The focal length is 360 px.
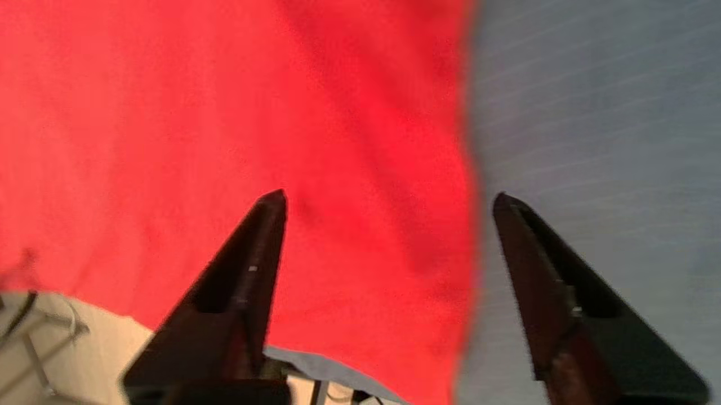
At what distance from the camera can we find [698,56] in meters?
0.11

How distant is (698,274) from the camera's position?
12.8 centimetres

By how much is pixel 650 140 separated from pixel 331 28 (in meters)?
0.11

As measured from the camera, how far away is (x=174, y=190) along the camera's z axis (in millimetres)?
193

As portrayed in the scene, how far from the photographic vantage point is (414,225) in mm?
152

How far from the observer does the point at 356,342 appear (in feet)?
0.65

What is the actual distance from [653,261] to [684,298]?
0.059 feet

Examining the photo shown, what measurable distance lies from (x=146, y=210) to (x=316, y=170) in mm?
113

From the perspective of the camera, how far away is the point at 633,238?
130 millimetres

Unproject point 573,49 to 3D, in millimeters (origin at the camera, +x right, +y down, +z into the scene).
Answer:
(67, -49, 113)

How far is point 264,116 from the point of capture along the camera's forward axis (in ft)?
0.51

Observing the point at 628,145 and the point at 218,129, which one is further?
the point at 218,129

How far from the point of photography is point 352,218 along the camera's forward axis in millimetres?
161

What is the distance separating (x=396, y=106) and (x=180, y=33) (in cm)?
9.6

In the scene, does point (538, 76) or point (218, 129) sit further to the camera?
point (218, 129)

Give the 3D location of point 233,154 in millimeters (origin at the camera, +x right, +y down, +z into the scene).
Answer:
(-61, -23, 173)

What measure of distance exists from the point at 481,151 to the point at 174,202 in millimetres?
161

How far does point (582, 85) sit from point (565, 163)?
0.03 metres

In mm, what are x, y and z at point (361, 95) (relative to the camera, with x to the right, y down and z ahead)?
(0, -41, 137)

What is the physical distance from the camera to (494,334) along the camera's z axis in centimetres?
17.0
